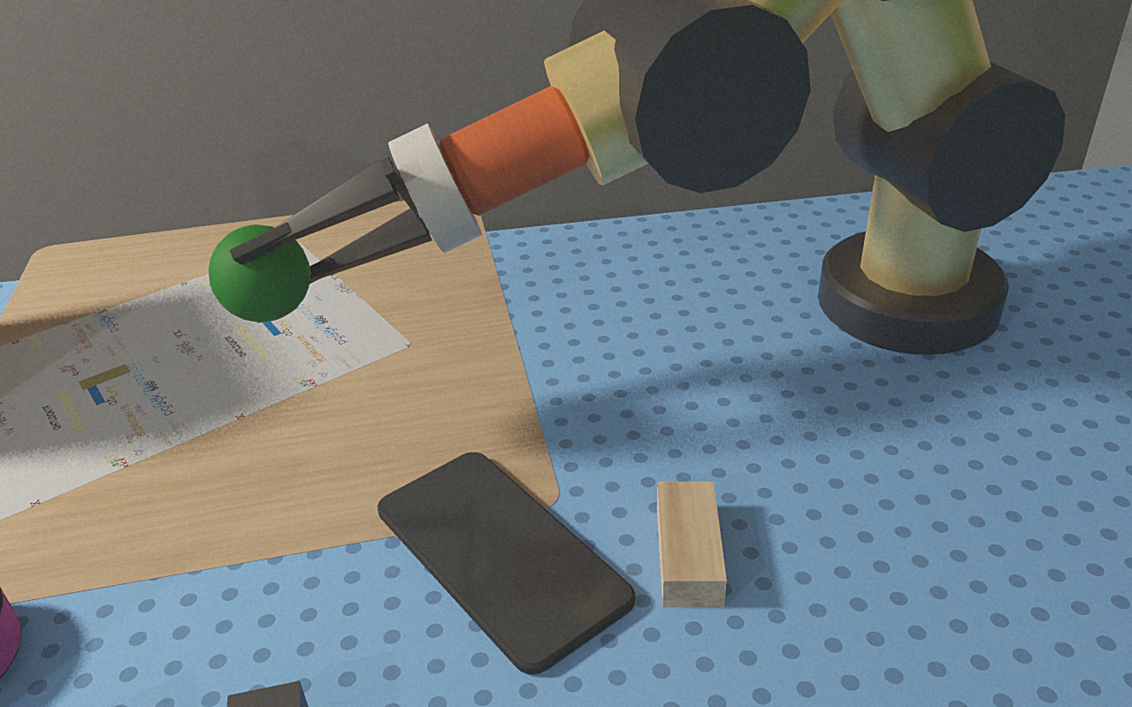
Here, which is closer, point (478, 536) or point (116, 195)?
point (478, 536)

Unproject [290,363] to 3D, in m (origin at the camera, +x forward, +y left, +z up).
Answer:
(0.714, 0.206, -0.008)

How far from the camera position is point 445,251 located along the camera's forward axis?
21.77 inches

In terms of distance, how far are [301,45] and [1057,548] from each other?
3.053 ft

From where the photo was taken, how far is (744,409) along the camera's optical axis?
2.134 feet

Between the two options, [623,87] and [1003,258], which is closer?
[623,87]

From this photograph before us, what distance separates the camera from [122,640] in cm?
51.4

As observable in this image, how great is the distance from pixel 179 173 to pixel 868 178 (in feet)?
2.943

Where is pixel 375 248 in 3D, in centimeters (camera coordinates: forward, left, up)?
(58.4, 11.7, 6.4)

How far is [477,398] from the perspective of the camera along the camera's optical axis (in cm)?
67.2

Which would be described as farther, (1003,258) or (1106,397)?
(1003,258)

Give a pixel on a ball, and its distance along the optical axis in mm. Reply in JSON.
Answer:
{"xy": [259, 277], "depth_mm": 529}

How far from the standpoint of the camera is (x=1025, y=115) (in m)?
0.602

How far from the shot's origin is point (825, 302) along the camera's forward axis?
0.729 m

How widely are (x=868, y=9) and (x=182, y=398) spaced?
0.525 meters

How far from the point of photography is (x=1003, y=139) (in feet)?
1.992

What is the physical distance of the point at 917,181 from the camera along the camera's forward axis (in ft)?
2.027

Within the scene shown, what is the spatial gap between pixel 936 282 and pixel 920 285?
1.2 centimetres
